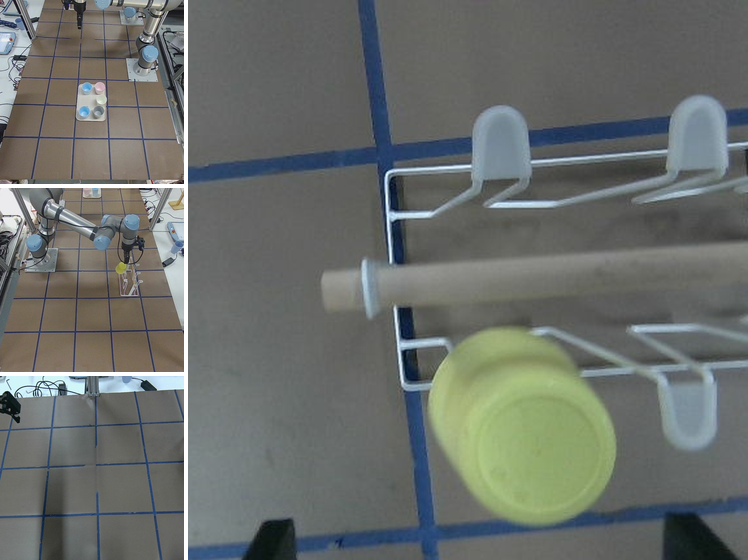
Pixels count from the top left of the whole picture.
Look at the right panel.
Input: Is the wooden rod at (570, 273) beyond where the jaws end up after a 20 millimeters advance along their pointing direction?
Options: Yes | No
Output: Yes
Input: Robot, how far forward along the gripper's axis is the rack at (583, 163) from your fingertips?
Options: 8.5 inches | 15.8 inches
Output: 8.5 inches
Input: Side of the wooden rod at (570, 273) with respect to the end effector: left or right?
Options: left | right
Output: right
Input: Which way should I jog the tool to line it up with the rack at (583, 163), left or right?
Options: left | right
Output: right
